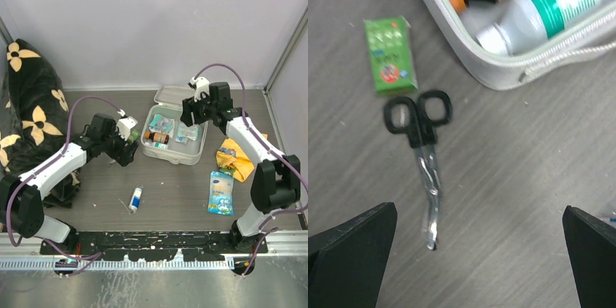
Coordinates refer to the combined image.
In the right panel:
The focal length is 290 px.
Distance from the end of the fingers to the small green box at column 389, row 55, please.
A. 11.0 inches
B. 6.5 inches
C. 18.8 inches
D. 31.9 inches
B.
